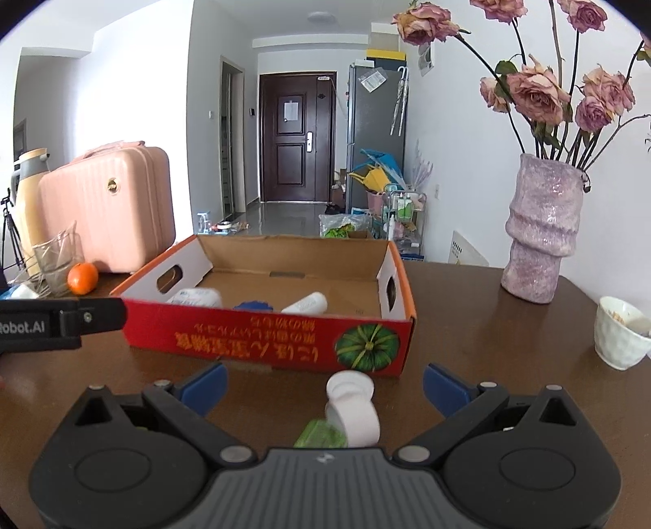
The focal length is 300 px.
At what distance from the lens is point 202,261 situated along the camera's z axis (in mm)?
471

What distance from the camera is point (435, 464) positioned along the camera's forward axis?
0.054 meters

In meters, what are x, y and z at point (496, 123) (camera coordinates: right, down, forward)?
(0.633, -0.637, 0.871)

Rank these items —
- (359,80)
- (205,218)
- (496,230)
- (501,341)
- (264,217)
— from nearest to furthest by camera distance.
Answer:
1. (501,341)
2. (496,230)
3. (359,80)
4. (205,218)
5. (264,217)

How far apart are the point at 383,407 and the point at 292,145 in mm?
4614

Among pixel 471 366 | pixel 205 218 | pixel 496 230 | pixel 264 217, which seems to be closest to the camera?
pixel 471 366

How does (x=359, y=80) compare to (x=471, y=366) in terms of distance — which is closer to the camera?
(x=471, y=366)

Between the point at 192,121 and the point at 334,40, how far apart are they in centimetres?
255.1

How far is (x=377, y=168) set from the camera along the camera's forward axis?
2405mm

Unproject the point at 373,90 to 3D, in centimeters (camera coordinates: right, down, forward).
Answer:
(43.8, -190.1, 235.6)

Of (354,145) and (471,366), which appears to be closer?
(471,366)

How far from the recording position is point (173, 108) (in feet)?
6.798

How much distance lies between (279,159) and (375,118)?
218.9 centimetres

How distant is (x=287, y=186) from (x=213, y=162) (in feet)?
5.621

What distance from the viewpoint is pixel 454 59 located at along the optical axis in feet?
3.714

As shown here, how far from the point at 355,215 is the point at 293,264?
2316mm

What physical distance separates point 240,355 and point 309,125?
4.533 meters

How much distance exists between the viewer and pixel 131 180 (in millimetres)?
397

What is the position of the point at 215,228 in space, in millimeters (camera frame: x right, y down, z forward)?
(-1116, -656, 2834)

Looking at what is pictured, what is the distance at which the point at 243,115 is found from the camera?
3.429 meters

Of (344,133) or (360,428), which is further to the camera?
(344,133)

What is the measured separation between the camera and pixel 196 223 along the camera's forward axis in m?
2.702

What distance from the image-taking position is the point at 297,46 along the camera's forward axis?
3371 millimetres
